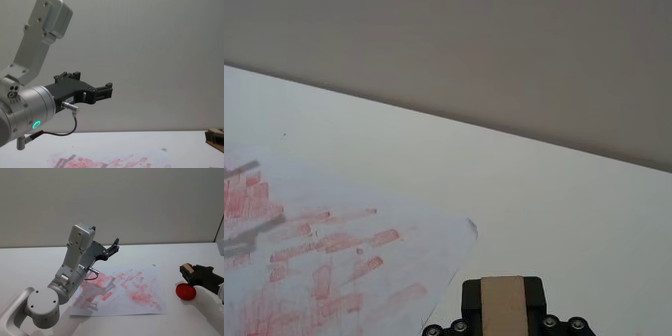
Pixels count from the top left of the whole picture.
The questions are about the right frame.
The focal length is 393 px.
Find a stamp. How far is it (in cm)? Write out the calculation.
Position in the image: (505, 321)
Opposite edges: (482, 324), (526, 323)
Size in pixels = √((526 − 482)² + (324 − 323)²) = 44 px
Actual size ≈ 1.6 cm
Depth = focal length × actual size / size in pixels = 393 × 1.6 / 44 = 14.3 cm
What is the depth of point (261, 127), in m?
0.387
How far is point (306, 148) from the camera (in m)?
0.369
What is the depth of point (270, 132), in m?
0.383
